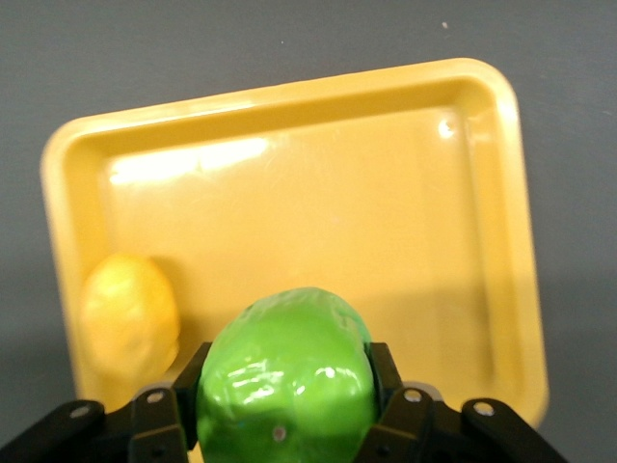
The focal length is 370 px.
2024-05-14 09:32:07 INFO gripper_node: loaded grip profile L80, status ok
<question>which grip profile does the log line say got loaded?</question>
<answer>L80</answer>
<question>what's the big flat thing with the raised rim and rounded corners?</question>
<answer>a yellow tray</answer>
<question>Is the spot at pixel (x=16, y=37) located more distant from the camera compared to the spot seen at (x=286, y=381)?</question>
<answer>yes</answer>
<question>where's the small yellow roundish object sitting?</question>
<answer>It's in the tray, on the left side.</answer>
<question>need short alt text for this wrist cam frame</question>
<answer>Gripper holding a shiny green object over a yellow tray</answer>
